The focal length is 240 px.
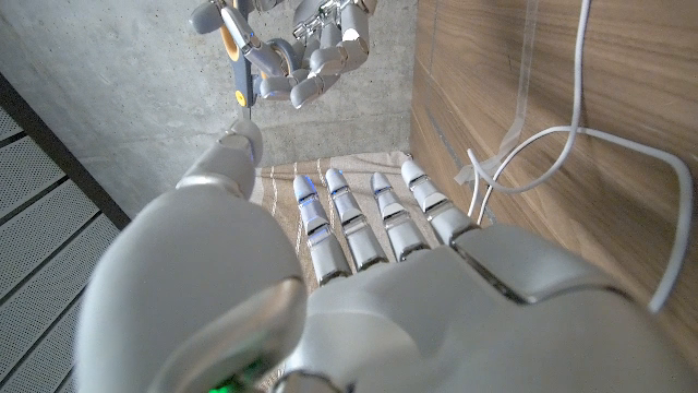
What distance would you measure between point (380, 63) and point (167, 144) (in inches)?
37.93

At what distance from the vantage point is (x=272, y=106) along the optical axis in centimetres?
96.5

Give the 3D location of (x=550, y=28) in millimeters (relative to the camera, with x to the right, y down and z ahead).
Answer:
(208, -161, 244)

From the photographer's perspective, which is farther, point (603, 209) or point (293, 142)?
point (293, 142)

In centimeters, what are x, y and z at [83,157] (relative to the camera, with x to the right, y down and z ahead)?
(-121.1, -19.2, 112.8)

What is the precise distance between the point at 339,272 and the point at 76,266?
1.565m

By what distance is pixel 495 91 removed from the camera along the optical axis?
1.149 ft

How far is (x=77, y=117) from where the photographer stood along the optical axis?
1.010 m

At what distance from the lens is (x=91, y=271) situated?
1.142 meters

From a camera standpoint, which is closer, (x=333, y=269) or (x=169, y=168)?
(x=333, y=269)

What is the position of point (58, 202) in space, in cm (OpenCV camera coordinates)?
(-124.0, -0.1, 105.3)

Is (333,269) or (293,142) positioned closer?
(333,269)

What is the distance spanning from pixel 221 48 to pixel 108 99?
21.11 inches

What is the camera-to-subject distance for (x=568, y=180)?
0.233 meters

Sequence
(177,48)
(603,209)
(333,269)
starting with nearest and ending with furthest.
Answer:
(333,269), (603,209), (177,48)

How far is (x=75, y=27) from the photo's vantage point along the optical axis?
81.5 centimetres

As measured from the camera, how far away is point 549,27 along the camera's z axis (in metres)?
0.246

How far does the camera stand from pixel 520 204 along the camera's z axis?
0.309m

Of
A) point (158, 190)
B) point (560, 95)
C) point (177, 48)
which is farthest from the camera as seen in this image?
point (158, 190)

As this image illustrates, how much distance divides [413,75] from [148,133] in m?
1.117

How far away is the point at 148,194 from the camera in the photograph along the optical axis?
4.127 feet

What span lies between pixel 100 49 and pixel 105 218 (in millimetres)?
758

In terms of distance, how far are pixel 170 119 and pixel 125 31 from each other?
286mm
